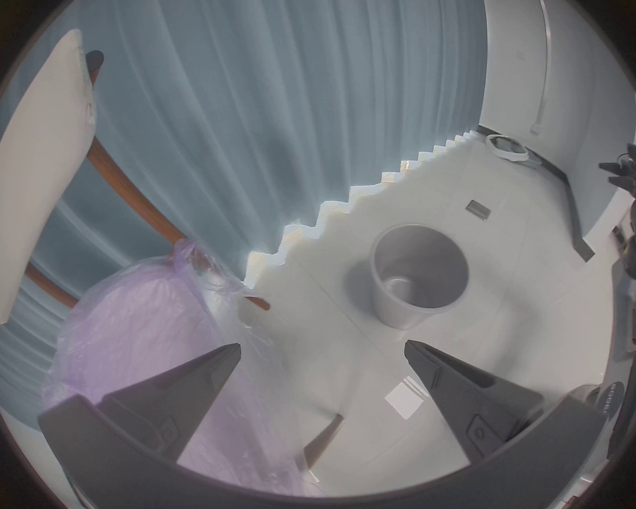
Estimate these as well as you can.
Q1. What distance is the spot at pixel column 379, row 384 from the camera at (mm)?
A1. ~405 mm

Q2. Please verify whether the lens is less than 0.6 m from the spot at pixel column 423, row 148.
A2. no

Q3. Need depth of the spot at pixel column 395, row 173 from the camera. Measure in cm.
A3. ~92.5 cm

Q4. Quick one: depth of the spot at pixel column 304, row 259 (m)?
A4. ~0.699 m

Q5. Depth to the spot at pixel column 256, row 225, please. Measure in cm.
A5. ~56.9 cm

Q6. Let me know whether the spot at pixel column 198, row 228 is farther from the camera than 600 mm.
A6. no

